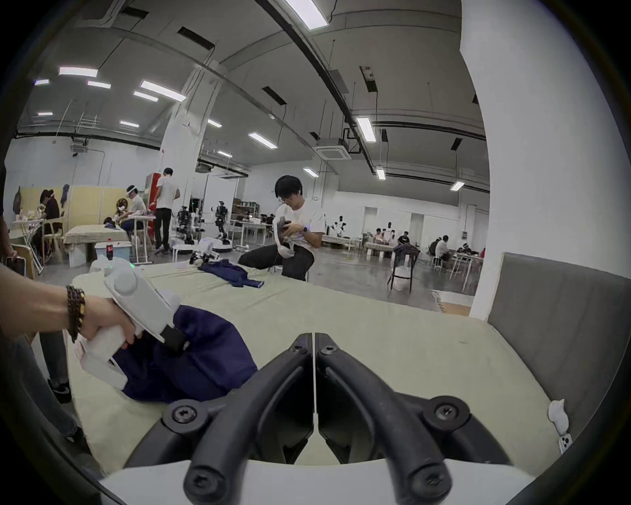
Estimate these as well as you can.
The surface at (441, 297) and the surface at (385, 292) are 98 cm apart.
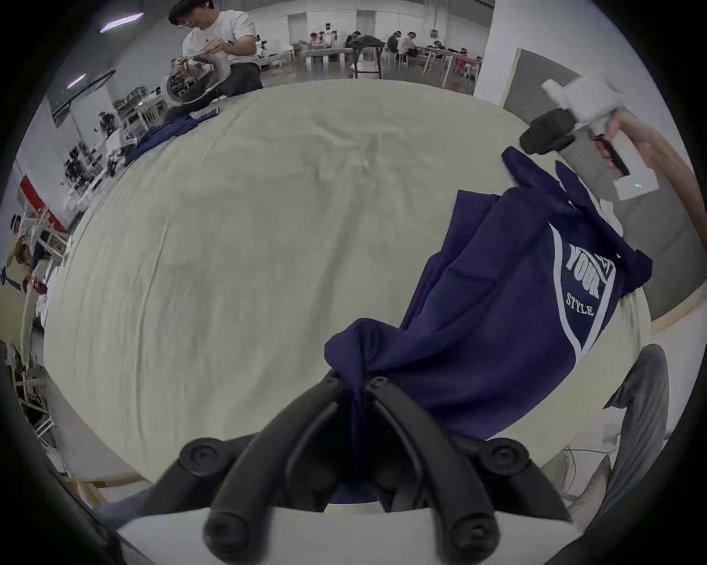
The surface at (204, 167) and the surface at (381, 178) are 31 cm apart.
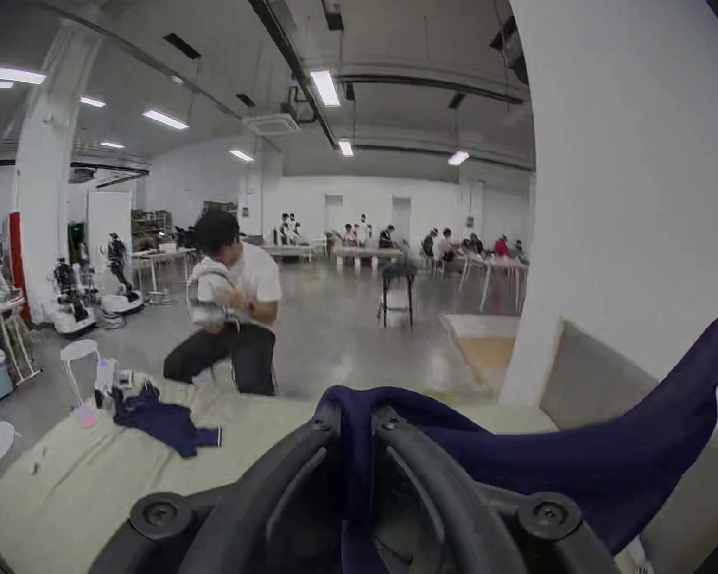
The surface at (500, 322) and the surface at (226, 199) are 782 cm apart.
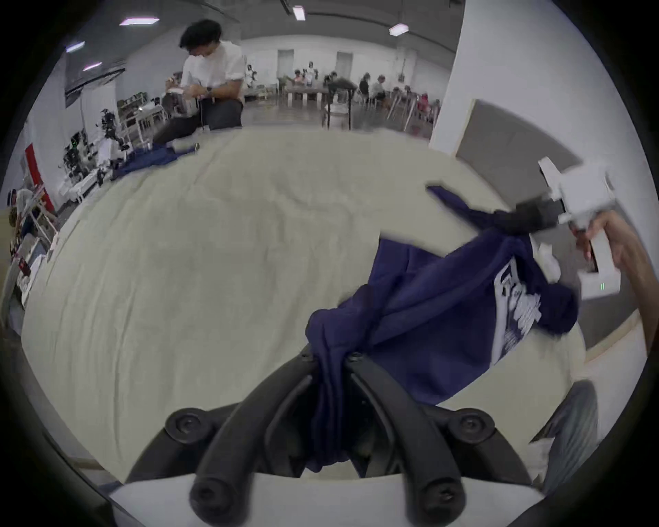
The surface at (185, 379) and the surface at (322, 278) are 21 cm apart.
